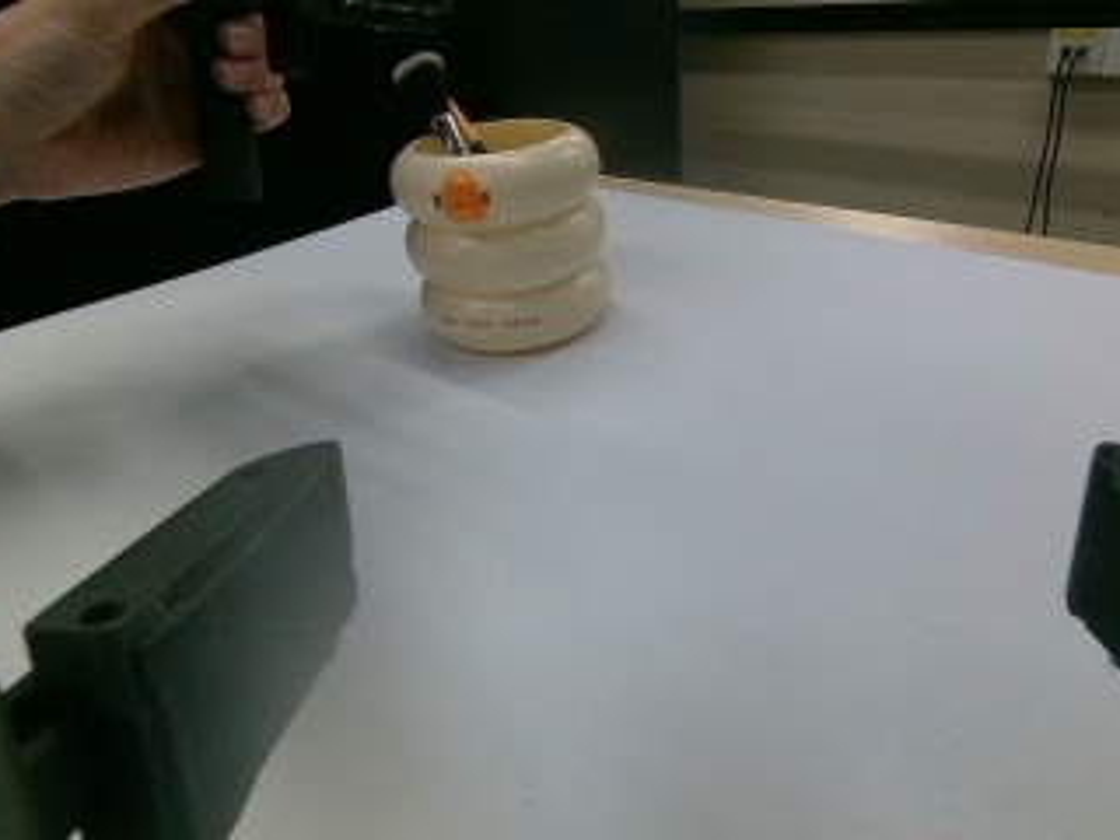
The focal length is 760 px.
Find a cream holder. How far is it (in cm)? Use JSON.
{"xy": [502, 239], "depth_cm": 35.2}
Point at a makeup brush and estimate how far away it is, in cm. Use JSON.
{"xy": [421, 82], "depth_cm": 37.1}
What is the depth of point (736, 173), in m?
1.776
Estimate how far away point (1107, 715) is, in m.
0.188
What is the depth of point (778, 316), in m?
0.399
